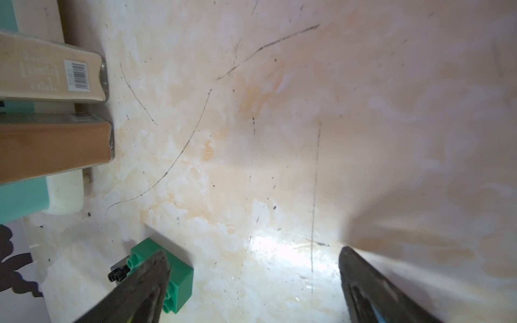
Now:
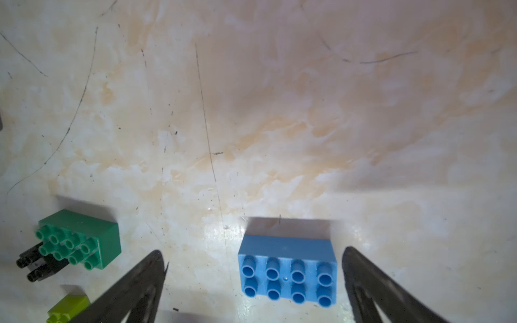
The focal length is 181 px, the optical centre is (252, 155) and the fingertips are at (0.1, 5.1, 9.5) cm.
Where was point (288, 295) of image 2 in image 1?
out of view
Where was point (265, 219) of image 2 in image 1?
out of view
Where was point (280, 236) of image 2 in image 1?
out of view
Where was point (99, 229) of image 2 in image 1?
[178, 273]
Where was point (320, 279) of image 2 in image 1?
out of view
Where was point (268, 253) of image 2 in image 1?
out of view
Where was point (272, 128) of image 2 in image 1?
[410, 241]
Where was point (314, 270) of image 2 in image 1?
out of view
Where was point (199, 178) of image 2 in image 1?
[292, 261]
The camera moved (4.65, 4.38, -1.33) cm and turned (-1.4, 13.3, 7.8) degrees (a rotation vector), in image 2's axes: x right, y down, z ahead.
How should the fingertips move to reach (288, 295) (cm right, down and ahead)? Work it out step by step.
In image 1: out of view, so can't triangulate
Depth ≈ 12.1 cm
Right of the camera ≈ 2.4 cm
Down from the camera ≈ 8.8 cm
Offset = (right, down, depth) − fingertips = (2.4, 8.8, 12.1) − (0.1, 5.1, 9.5) = (2.3, 3.7, 2.6) cm
Between the fingers? no
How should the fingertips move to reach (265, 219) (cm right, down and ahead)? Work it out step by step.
In image 1: out of view, so can't triangulate
Depth ≈ 13.6 cm
Right of the camera ≈ 0.9 cm
Down from the camera ≈ 4.5 cm
Offset = (right, down, depth) − fingertips = (0.9, 4.5, 13.6) − (0.1, 5.1, 9.5) = (0.8, -0.6, 4.1) cm
Between the fingers? no
